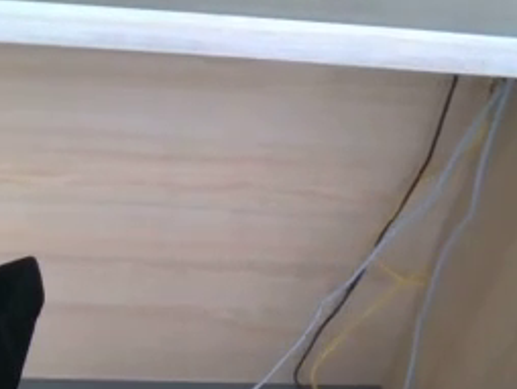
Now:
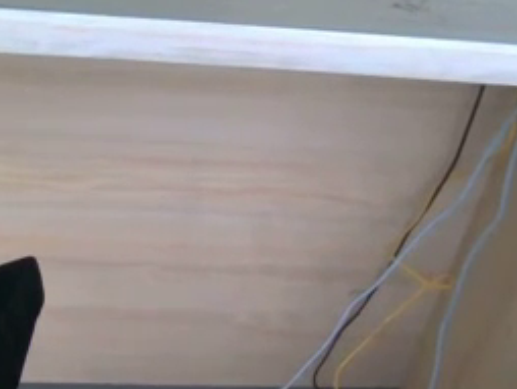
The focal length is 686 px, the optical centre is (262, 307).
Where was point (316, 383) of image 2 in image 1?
[297, 380]
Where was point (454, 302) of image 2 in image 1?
[431, 299]
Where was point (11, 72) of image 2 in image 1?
out of view
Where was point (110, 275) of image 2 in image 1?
[89, 270]
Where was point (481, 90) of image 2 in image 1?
[453, 87]
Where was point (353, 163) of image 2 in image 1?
[328, 159]
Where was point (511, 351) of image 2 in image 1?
[484, 347]
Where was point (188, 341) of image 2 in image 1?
[168, 336]
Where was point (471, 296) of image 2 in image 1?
[446, 292]
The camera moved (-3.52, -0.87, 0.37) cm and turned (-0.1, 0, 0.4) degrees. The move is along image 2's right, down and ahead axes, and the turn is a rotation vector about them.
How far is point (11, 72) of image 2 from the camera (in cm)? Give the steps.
In image 1: out of view, so can't triangulate
Depth by eye ~ 81.8 cm
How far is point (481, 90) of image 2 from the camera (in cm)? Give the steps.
In image 1: (453, 87)
Lens distortion: small
Corrected for the turn = (453, 87) rotated by (0.1, 0, -0.4) degrees = (452, 84)
Shift in x = 452 - 481 = -29 px
Pixels from centre = 452 - 262 = 190 px
Depth = (focal length * move right - pixels from centre * move ahead) / shift = (686 * (-3.52) - 190 * 0.37) / (-29) = (-2414.72 - 70.3) / (-29) = -2485.02 / (-29) = 85.7 cm
